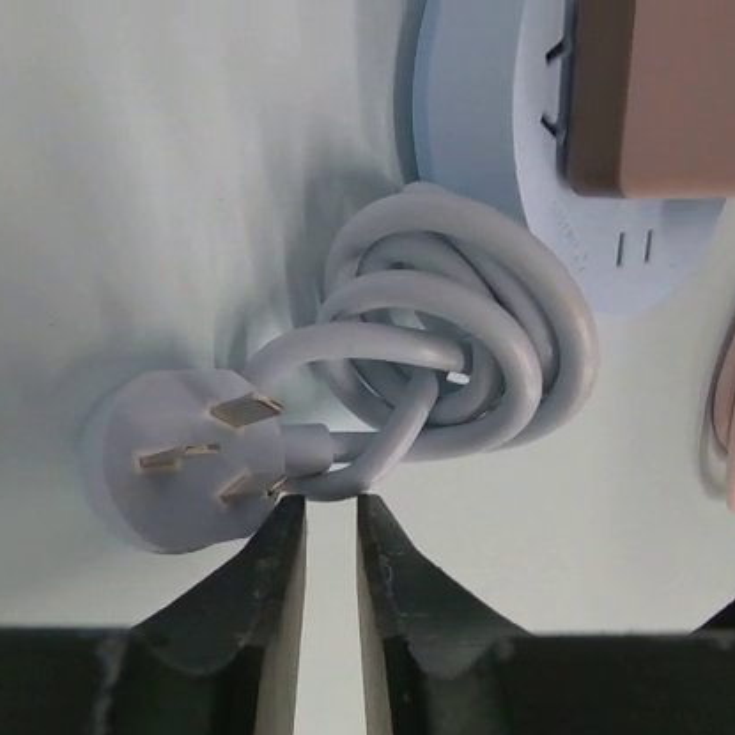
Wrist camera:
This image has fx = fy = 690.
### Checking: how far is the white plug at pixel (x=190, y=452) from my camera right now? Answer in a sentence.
The white plug at pixel (x=190, y=452) lies at roughly 13.0 cm from the camera.

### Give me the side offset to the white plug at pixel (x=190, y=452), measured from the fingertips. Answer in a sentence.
The horizontal offset in the image from the tool tip to the white plug at pixel (x=190, y=452) is 2.5 cm left.

